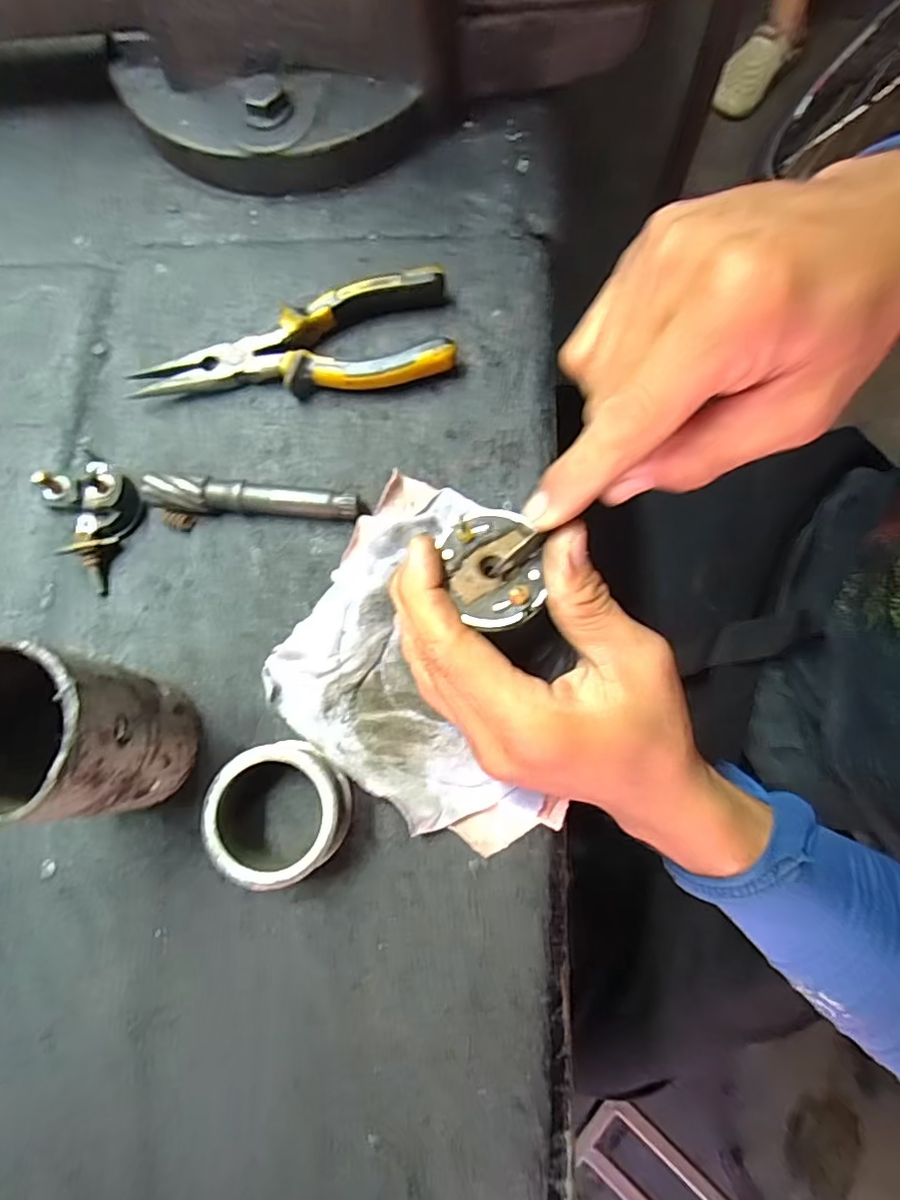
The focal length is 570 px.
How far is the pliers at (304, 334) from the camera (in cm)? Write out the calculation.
Opposite edges: (135, 397), (448, 338)
True size parallel to the image plane: about 18.9 cm
Size in pixels = sqrt((448 - 135)^2 + (397 - 338)^2) = 319 px
Distance = focal length * true size / size in pixels = 570 * 18.9 / 319 = 33.8 cm
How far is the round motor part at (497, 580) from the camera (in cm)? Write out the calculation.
Opposite edges: (489, 511), (489, 635)
True size parallel to the image plane: about 4.9 cm
Size in pixels = 635 - 511 = 124 px
Distance = focal length * true size / size in pixels = 570 * 4.9 / 124 = 22.5 cm
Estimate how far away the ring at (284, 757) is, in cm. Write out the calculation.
Opposite edges: (201, 816), (352, 816)
True size parallel to the image plane: about 7.3 cm
Size in pixels = 352 - 201 = 151 px
Distance = focal length * true size / size in pixels = 570 * 7.3 / 151 = 27.6 cm
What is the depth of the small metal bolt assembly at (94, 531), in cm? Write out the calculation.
Opposite edges: (53, 473), (104, 597)
True size parallel to the image plane: about 7.5 cm
Size in pixels = sqrt((104 - 53)^2 + (597 - 473)^2) = 134 px
Distance = focal length * true size / size in pixels = 570 * 7.5 / 134 = 31.9 cm
